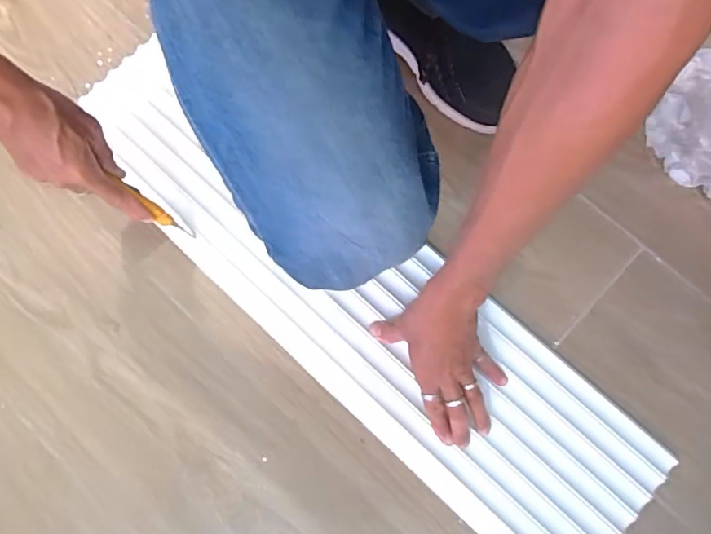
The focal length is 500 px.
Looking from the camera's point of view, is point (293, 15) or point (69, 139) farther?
point (69, 139)

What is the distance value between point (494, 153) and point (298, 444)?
367 millimetres

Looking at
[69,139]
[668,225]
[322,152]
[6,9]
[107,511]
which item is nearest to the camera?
[322,152]

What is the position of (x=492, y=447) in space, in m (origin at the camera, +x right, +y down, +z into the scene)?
(0.141, 0.187, 0.507)

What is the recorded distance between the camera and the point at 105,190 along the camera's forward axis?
1.606 feet

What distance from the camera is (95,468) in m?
0.53

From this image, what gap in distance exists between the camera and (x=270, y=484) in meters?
0.52

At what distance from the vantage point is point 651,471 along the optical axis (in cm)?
49.8

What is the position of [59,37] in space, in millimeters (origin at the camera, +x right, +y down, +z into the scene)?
(-389, -300, 675)

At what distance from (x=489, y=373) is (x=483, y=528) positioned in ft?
0.51

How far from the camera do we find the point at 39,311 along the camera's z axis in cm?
58.1

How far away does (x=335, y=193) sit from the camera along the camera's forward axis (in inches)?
11.07

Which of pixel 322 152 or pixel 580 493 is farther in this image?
pixel 580 493

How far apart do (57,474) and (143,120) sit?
415mm

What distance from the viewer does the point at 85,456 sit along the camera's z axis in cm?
53.1

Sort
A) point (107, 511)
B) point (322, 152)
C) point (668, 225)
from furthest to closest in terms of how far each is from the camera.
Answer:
point (668, 225) > point (107, 511) > point (322, 152)

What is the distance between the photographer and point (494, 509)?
49.4 centimetres

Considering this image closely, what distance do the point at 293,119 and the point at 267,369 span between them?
0.34 metres

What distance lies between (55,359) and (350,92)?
1.575 ft

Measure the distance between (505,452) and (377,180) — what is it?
1.167ft

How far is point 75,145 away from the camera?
460 millimetres

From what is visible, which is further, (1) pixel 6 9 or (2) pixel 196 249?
(1) pixel 6 9

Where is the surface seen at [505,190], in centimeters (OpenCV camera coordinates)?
(9.4, -4.8, 31.5)
